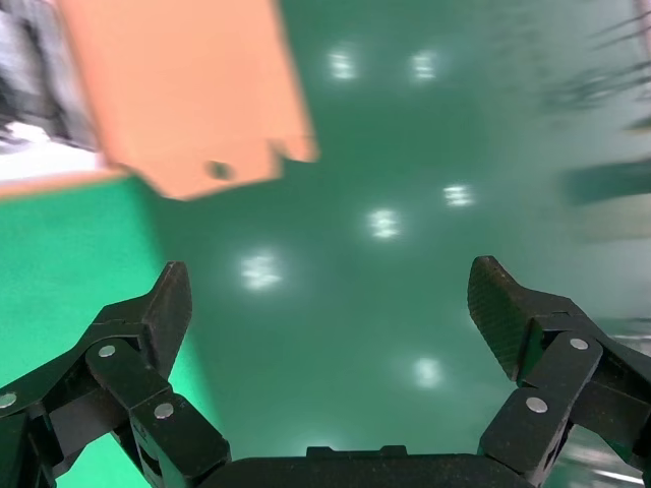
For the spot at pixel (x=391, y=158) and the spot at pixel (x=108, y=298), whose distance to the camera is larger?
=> The spot at pixel (x=391, y=158)
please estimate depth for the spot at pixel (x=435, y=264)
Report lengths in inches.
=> Approx. 29.4 inches
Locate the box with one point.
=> (x=173, y=101)
